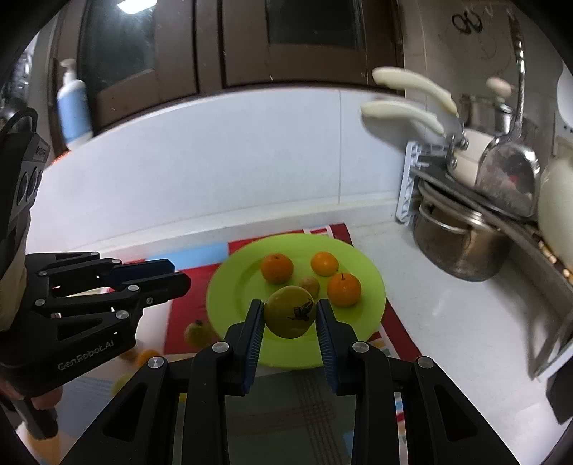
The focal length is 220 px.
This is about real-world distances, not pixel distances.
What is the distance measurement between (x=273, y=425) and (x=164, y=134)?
0.38m

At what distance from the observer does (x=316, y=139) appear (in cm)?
31.1

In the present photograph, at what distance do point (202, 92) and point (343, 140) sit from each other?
9.87 inches

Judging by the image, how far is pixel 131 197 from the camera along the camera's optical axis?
0.29m

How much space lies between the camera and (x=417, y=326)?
22.1 cm

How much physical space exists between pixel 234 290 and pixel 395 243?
10.92 inches

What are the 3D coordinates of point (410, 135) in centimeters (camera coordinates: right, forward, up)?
(22.4, 32.8, 20.7)

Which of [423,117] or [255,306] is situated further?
[423,117]

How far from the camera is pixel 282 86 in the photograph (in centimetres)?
30.1

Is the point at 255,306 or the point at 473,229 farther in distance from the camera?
the point at 473,229

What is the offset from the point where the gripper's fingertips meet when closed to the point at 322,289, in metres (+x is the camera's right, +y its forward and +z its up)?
(0.040, 0.146, -0.019)

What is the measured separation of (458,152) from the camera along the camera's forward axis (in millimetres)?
232

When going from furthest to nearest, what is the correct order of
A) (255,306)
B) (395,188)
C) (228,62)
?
(395,188)
(228,62)
(255,306)

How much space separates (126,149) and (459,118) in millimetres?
499

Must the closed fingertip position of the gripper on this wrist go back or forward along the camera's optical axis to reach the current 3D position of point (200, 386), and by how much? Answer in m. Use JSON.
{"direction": "back", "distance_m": 0.077}

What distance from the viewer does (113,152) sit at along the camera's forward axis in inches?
9.45

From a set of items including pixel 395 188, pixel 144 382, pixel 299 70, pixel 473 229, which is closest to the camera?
pixel 144 382

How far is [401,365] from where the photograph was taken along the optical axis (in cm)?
6.4

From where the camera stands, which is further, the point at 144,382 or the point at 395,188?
the point at 395,188

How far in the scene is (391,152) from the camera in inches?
13.57

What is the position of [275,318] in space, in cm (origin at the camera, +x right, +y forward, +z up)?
(-0.7, 10.5, -3.6)

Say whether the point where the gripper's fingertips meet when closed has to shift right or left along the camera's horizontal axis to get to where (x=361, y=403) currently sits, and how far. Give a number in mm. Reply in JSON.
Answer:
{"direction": "right", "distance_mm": 21}

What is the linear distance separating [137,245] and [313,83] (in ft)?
1.38

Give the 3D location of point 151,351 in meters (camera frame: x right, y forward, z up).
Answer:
(-0.149, 0.185, -0.113)

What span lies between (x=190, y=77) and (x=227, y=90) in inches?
2.87

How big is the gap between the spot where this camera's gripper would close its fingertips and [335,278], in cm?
12.8

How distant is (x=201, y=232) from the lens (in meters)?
0.34
